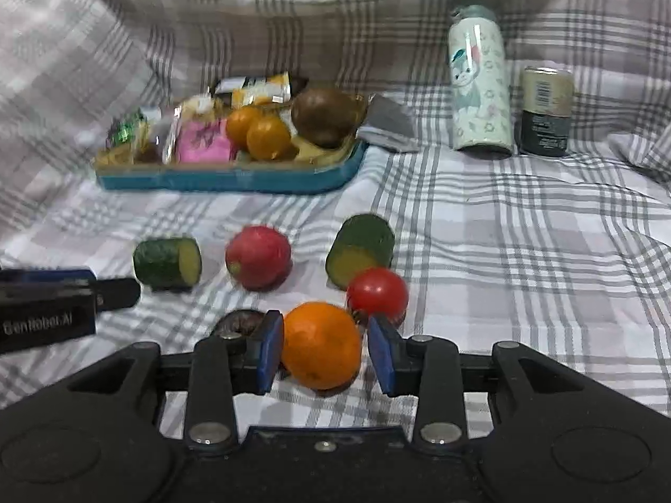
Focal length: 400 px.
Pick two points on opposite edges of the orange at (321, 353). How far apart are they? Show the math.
True size: about 4.3 cm
Endpoints: (319, 390), (324, 302)
Size in the image = sqrt((324 - 319)^2 + (390 - 302)^2) = 88 px
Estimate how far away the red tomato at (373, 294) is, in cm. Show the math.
True size: about 3.4 cm
Endpoints: (346, 292), (408, 298)
Size in the image = sqrt((408 - 346)^2 + (298 - 292)^2) = 62 px
Depth = focal length * true size / size in the image = 400 * 3.4 / 62 = 21.9 cm
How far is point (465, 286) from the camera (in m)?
0.233
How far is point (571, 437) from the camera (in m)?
0.049
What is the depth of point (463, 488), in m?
0.044
